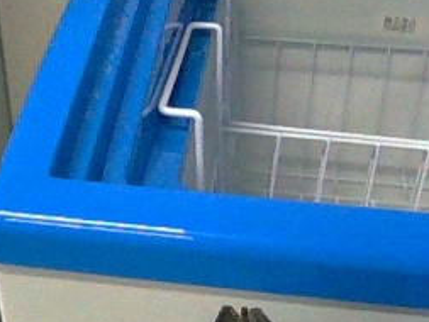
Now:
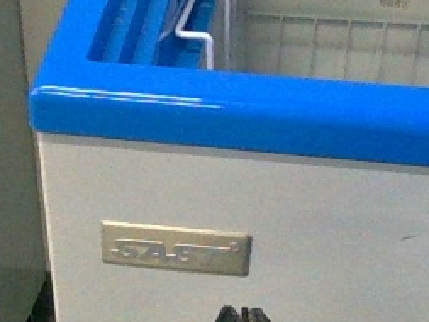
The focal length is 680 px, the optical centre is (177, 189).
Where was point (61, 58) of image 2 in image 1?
[21, 172]
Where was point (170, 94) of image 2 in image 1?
[142, 222]
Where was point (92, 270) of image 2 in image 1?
out of view
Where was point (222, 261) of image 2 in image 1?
out of view
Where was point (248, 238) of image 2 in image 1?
out of view
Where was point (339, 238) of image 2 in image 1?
out of view
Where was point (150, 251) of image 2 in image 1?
out of view
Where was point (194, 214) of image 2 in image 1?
out of view
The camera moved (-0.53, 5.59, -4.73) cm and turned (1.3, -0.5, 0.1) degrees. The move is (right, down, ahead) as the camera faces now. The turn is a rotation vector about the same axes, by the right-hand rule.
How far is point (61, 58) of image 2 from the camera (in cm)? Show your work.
In image 1: (21, 172)
Lens distortion: small
Without the rotation = (21, 172) rotated by (-1.3, 0.5, -0.1) degrees = (27, 188)
Disparity in y = 188 - 58 = 130 px
Pixels from centre = 188 - 189 = -1 px
Depth = (focal length * move down - pixels from centre * move ahead) / disparity = (680 * 5.59 - (-1) * (-4.73)) / 130 = (3801.2 - 4.73) / 130 = 3796.47 / 130 = 29.2 cm
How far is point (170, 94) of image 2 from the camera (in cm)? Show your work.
In image 1: (142, 222)
Lens distortion: small
Without the rotation = (142, 222) rotated by (-1.3, 0.5, -0.1) degrees = (148, 238)
Disparity in y = 238 - 94 = 144 px
Pixels from centre = 238 - 189 = 49 px
Depth = (focal length * move down - pixels from centre * move ahead) / disparity = (680 * 5.59 - 49 * (-4.73)) / 144 = (3801.2 - (-231.77)) / 144 = 4032.97 / 144 = 28.0 cm
